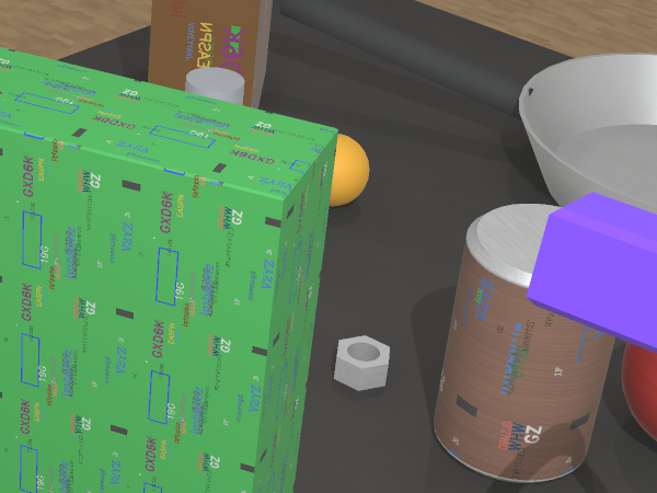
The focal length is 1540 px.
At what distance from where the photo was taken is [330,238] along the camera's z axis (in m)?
0.882

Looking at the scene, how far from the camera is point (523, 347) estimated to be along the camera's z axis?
666 mm

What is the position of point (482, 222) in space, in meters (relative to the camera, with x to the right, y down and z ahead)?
(0.069, -0.010, 0.687)

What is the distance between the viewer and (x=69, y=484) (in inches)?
22.74

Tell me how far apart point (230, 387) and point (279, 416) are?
0.038 meters

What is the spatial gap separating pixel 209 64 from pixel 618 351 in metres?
0.286

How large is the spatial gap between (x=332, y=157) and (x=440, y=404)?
0.212 meters

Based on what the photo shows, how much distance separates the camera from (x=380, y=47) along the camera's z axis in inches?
39.20

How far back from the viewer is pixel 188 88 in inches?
30.93

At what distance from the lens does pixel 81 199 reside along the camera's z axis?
0.516 meters

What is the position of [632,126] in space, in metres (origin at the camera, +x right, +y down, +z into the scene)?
(0.206, -0.081, 1.049)

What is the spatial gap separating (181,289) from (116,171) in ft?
0.151

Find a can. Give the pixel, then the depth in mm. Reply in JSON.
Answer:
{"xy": [516, 360], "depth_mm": 671}

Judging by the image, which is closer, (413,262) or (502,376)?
(502,376)

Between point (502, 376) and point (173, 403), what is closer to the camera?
point (173, 403)

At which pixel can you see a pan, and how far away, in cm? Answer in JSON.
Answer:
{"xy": [623, 122], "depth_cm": 105.0}

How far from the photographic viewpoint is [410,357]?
0.786m

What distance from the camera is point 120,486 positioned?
0.570 m

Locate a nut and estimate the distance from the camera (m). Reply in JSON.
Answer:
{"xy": [361, 363], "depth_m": 0.753}
